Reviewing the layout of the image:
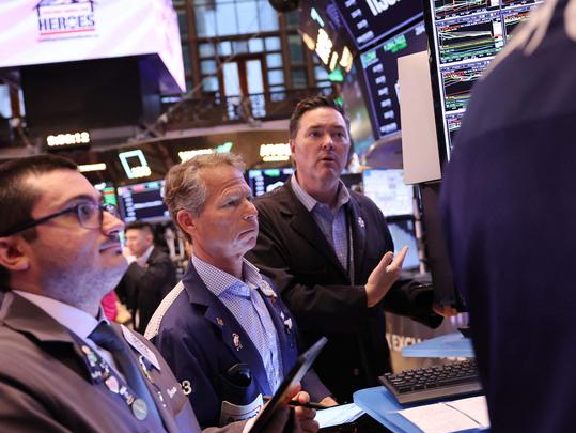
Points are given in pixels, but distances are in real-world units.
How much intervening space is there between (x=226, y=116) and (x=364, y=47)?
11122mm

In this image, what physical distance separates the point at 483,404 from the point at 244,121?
14.7m

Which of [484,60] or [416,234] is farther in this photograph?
[416,234]

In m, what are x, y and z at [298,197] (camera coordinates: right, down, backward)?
(0.04, -0.08, -2.73)

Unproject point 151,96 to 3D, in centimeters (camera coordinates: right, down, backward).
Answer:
(-222, -194, -1054)

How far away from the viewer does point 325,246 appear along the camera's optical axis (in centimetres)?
263

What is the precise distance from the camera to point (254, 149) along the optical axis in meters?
9.98

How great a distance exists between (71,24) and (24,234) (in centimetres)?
841

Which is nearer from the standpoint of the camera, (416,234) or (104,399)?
(104,399)

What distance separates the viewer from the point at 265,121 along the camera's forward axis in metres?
16.1

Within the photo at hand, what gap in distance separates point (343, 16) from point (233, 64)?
13937 millimetres

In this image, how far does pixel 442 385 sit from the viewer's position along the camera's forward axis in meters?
1.69

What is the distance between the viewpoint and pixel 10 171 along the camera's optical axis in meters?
1.44

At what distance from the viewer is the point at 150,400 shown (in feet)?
4.65

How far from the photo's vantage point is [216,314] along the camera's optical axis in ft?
6.52

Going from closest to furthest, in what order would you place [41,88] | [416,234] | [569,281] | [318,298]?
[569,281]
[318,298]
[416,234]
[41,88]

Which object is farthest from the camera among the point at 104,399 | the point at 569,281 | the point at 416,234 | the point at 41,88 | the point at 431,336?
the point at 41,88

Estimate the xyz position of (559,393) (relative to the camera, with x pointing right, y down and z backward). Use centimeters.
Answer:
(22, 15, -53)

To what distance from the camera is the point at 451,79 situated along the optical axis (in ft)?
6.67

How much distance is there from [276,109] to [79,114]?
7496 millimetres

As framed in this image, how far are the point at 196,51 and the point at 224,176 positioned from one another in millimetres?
17656

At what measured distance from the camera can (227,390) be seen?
189cm

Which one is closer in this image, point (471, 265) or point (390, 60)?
point (471, 265)
